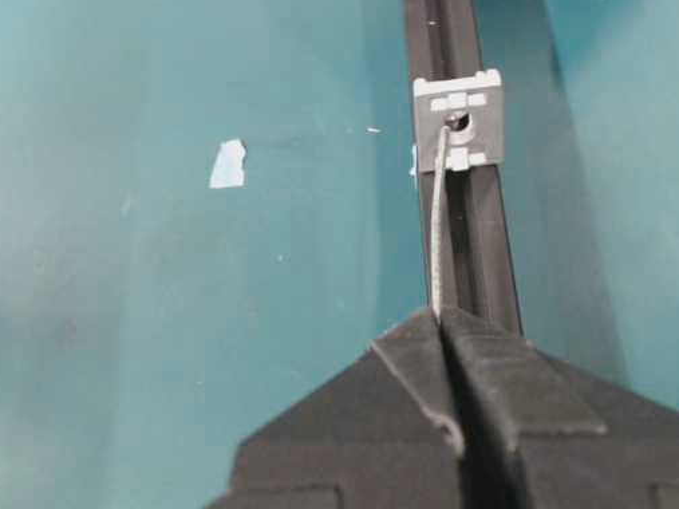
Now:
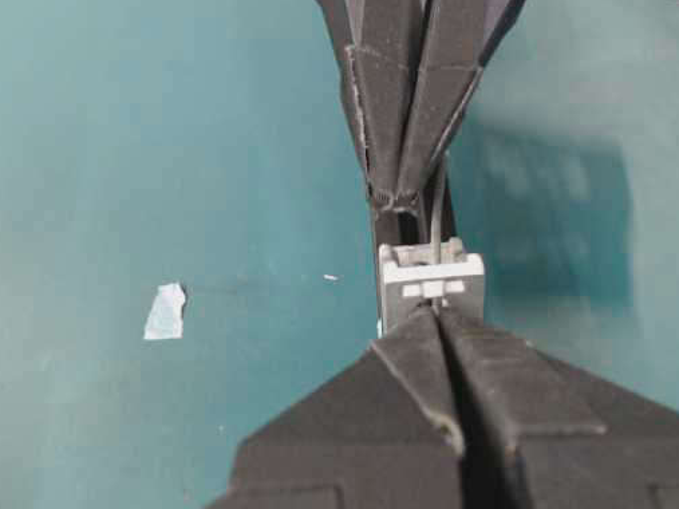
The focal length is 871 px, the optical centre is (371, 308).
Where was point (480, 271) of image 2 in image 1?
[498, 83]
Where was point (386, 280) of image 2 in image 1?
[416, 96]
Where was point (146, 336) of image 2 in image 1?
[212, 185]
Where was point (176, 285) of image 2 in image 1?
[236, 142]
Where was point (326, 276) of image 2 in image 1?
[369, 129]
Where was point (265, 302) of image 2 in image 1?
[316, 153]
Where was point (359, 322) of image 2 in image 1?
[399, 170]
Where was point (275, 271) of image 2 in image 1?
[324, 126]
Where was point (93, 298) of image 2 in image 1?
[162, 155]
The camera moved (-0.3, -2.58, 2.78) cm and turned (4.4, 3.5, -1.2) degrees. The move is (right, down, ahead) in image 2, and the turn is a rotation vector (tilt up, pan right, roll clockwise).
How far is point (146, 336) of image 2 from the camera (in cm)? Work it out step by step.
In image 1: (212, 185)
Lens distortion: small
Without the rotation = (212, 185) rotated by (-4.4, -3.5, 1.2) degrees = (160, 248)
Parallax in y = 248 - 336 = -88 px
Pixels from centre = 248 - 308 = -60 px
Depth = (focal length * move down - pixels from centre * move ahead) / parallax = (871 * (-2.58) - (-60) * 2.78) / (-88) = (-2247.18 - (-166.8)) / (-88) = -2080.38 / (-88) = 23.6 cm
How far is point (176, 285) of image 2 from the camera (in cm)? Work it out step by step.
In image 1: (236, 142)
Lens distortion: small
Without the rotation = (236, 142) rotated by (-4.4, -3.5, 1.2) degrees = (186, 206)
Parallax in y = 206 - 285 = -79 px
Pixels from centre = 206 - 308 = -102 px
Depth = (focal length * move down - pixels from centre * move ahead) / parallax = (871 * (-2.58) - (-102) * 2.78) / (-79) = (-2247.18 - (-283.56)) / (-79) = -1963.62 / (-79) = 24.9 cm
